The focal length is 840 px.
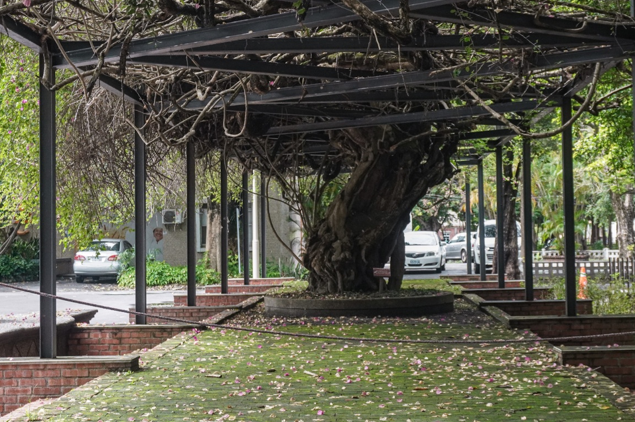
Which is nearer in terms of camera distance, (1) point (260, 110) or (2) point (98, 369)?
(2) point (98, 369)

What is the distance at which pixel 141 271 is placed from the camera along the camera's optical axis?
11.7 meters

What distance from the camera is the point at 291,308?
1376 cm

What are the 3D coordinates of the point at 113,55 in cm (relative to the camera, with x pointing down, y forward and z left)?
(-166, 903, 218)

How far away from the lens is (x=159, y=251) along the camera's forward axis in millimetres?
34035

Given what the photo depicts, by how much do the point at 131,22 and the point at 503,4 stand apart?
11.3 ft

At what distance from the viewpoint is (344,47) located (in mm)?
8634

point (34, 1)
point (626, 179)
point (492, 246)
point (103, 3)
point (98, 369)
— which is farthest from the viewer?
point (492, 246)

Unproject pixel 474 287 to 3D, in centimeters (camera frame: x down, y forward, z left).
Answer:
(177, 1932, -362)

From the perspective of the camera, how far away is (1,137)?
50.7ft

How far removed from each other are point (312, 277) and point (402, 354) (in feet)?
18.6

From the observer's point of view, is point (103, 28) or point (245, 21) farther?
point (103, 28)

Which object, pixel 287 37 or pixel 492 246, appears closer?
pixel 287 37

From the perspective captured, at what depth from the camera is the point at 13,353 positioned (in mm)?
11421

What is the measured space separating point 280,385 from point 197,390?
0.77 meters

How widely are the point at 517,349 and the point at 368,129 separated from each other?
5.88 m

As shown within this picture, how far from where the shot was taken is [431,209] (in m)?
45.8

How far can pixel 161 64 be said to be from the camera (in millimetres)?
9567

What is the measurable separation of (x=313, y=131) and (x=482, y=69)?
177 inches

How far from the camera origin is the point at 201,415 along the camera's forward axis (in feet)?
22.4

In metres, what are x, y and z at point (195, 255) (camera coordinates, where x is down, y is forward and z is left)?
(0.71, 13.62, 1.96)

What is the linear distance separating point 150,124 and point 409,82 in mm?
4997

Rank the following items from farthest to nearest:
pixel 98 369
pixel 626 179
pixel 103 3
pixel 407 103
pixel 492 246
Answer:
pixel 492 246 → pixel 626 179 → pixel 407 103 → pixel 103 3 → pixel 98 369
